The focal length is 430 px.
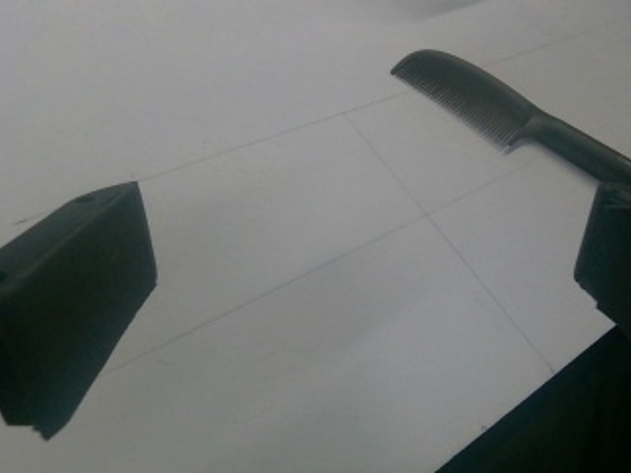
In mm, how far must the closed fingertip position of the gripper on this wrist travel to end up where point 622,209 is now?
56

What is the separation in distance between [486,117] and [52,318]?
30.1 cm

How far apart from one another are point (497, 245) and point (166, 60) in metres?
0.250

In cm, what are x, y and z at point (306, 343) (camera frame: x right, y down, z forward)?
(-0.4, 5.1, 20.5)

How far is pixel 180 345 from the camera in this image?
0.199 meters

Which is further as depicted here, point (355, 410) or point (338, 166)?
point (338, 166)

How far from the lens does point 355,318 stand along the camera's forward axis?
0.704 feet

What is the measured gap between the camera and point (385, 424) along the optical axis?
0.190m

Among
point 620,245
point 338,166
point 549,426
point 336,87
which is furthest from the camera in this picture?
point 336,87

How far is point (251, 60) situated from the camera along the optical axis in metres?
0.309

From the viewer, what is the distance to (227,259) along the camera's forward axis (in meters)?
0.225

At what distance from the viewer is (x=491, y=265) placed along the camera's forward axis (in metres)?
0.240

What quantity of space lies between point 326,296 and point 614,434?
0.154 m

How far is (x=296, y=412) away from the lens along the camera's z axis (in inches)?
7.42

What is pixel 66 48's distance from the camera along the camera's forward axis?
0.962 ft

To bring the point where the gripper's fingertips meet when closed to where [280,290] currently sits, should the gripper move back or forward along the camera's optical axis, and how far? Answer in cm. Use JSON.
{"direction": "forward", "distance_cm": 11.1}

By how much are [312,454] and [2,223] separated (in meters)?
0.188

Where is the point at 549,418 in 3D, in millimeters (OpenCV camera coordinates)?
(112, 88, 198)

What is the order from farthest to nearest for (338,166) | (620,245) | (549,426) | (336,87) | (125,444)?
(336,87) → (338,166) → (549,426) → (125,444) → (620,245)

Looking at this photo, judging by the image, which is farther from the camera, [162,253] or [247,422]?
[162,253]

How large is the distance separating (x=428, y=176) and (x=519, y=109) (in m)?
0.095

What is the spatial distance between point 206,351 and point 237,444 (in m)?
0.043

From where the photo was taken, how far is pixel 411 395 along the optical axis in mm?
198

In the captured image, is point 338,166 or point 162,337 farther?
point 338,166

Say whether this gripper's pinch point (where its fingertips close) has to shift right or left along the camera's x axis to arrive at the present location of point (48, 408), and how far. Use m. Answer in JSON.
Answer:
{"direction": "left", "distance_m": 0.049}

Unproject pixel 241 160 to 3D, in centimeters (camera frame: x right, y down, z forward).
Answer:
(-4.4, -4.5, 26.0)

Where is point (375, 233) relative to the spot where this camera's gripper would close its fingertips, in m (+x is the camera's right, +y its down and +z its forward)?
(0.024, 0.003, 0.135)
